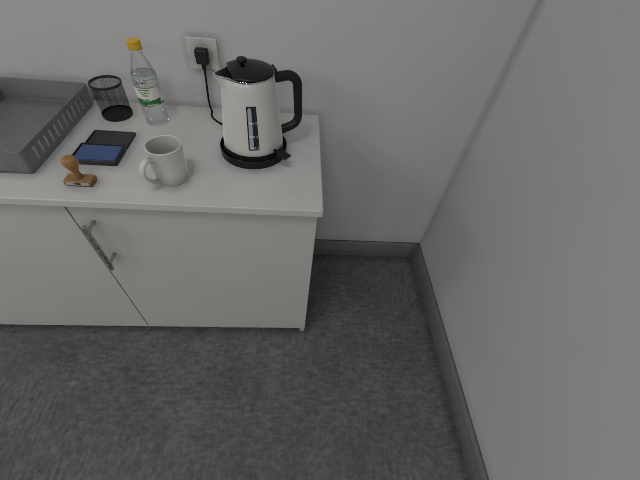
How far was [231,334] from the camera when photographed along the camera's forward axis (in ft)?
4.305

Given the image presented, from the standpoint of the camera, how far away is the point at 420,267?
5.036ft

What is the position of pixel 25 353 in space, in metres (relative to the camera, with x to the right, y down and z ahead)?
(-1.087, 0.419, 1.197)

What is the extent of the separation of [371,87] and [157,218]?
72.8cm

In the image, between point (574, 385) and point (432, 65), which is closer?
point (574, 385)

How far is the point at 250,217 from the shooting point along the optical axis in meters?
0.801

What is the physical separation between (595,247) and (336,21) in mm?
820

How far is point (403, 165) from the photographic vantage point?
1.234m

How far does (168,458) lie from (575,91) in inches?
59.25

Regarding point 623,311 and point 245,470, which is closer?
point 623,311

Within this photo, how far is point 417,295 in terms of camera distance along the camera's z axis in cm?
151.1

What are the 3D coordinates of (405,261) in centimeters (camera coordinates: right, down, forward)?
(43.1, 10.8, 163.6)

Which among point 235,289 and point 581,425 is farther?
point 235,289

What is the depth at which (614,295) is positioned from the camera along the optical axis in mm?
625

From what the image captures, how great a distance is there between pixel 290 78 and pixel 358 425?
112.1 cm

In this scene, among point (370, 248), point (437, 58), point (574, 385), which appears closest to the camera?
point (574, 385)

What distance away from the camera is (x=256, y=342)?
1.300 meters

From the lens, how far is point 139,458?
3.364ft

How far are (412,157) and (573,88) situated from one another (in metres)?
0.527

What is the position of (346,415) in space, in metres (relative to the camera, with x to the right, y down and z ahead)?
(0.094, 0.626, 1.157)

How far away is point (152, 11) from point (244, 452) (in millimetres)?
1317

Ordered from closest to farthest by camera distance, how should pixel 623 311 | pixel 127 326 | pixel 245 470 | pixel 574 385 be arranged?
pixel 623 311 → pixel 574 385 → pixel 245 470 → pixel 127 326

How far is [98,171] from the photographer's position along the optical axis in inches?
31.38
